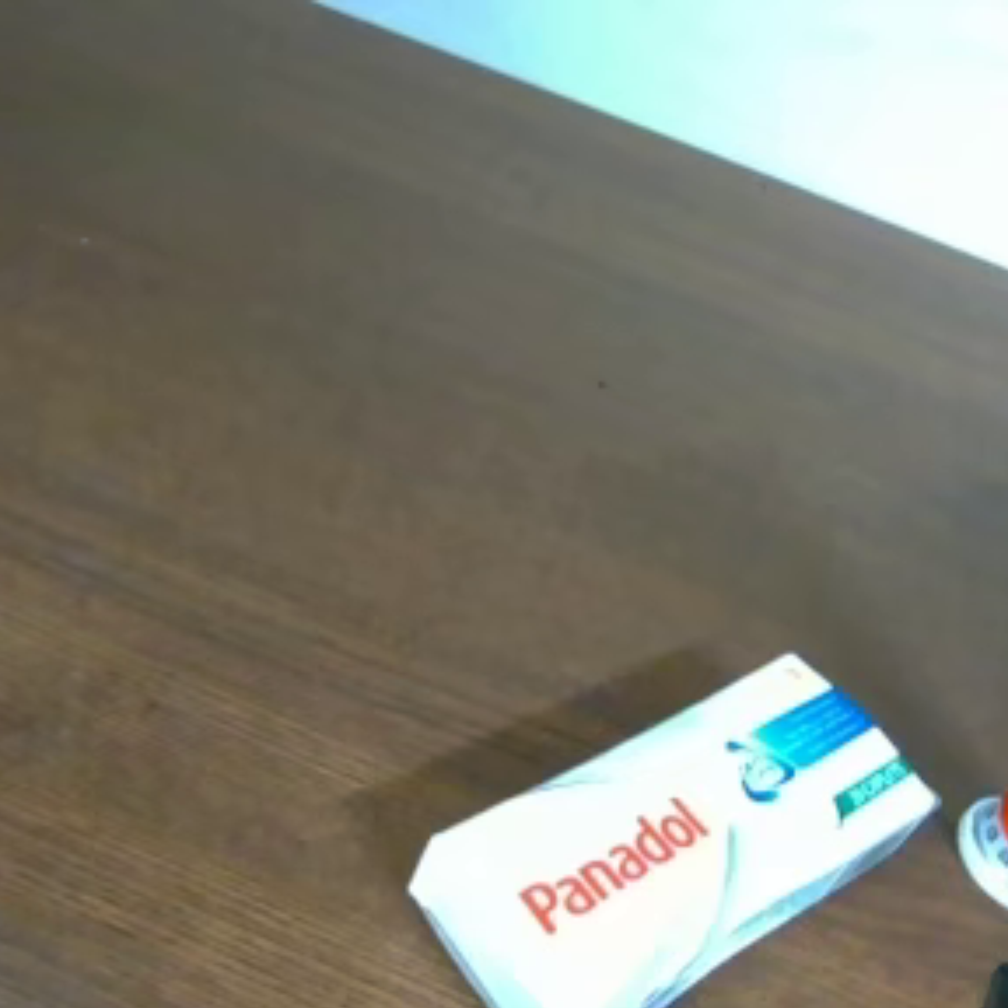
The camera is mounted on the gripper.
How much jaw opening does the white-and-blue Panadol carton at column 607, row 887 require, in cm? 5.0 centimeters.
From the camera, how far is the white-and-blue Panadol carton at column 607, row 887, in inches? 9.1 inches.
